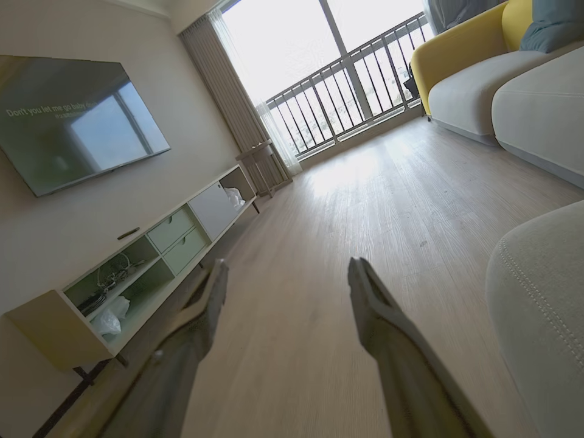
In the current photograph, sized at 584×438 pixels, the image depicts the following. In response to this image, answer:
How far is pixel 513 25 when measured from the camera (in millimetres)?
1775

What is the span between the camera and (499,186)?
1202 mm

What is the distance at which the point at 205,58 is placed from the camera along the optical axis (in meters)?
3.213

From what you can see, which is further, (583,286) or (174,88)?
(174,88)

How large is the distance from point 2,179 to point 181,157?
4.268 ft

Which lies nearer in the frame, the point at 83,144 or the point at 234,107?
the point at 83,144

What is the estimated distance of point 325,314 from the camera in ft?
3.357

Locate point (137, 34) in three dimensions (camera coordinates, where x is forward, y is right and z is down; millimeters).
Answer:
(2639, -1394, -1665)

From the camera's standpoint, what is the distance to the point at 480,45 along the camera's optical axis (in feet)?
6.649

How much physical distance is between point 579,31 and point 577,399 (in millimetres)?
1606

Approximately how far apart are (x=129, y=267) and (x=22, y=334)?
0.479 meters

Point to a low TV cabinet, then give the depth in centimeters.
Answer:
(140,274), 140.6 centimeters

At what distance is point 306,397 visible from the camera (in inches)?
30.30

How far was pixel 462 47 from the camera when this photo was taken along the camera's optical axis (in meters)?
2.086

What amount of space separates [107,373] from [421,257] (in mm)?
1455

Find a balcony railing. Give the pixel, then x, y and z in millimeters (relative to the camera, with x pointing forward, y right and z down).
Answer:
[345, 92], at (3378, 601, -1421)

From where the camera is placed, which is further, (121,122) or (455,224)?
(121,122)

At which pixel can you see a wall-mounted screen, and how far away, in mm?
(54,115), 1568 mm

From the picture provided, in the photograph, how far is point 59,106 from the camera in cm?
161.0

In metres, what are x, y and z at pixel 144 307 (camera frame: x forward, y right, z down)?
(1.378, -0.684, 0.411)
